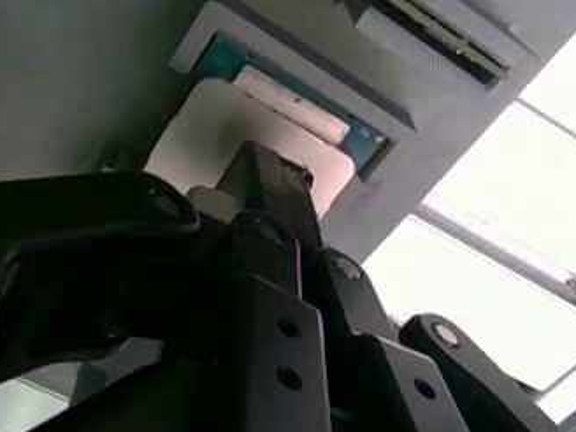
**Question:** Which is the more faraway one, the spot at pixel (236,16) or the spot at pixel (195,320)?
**Answer:** spot at pixel (236,16)

**Question:** Is the spot at pixel (285,304) more in the foreground than the spot at pixel (204,157)?
**Answer:** yes

**Question:** Is the spot at pixel (116,122) less than 80 mm from the camera?
**Answer:** no

**Question:** So how far away from us is the spot at pixel (208,72) in this picture? Report lengths in mm. Digits only.
**Answer:** 154

**Question:** Estimate the distance from the camera to the spot at pixel (34,209). Report lengths in mm. Digits only.
**Answer:** 94

**Question:** Work out how far the spot at pixel (34,209) is from the spot at pixel (285,304). Report lengths in mm. Digits only.
**Answer:** 38

